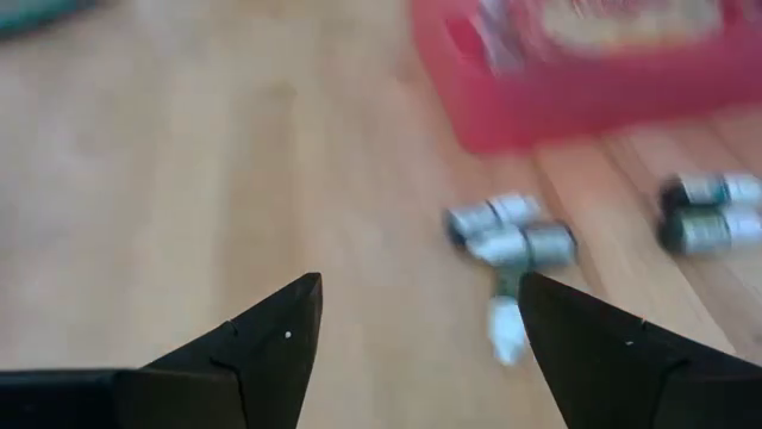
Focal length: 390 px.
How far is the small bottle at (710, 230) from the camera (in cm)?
20.4
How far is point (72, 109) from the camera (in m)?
0.301
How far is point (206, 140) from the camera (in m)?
0.271
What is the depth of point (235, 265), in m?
0.213
